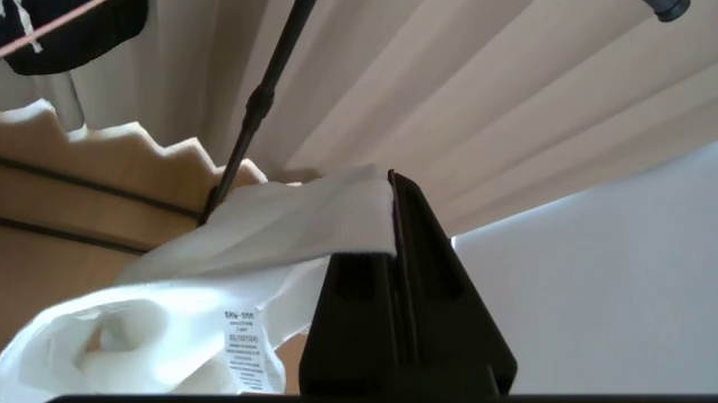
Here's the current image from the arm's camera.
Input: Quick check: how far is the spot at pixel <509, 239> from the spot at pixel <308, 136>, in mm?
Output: 792 mm
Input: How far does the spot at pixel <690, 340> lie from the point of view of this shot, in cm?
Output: 78.3 cm
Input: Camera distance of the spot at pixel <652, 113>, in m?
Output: 0.789 m
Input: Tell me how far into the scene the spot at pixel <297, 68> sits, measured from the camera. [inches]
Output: 36.3 in
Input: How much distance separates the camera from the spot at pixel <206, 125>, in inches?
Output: 47.6 in
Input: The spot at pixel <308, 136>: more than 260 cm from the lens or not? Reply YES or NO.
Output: NO
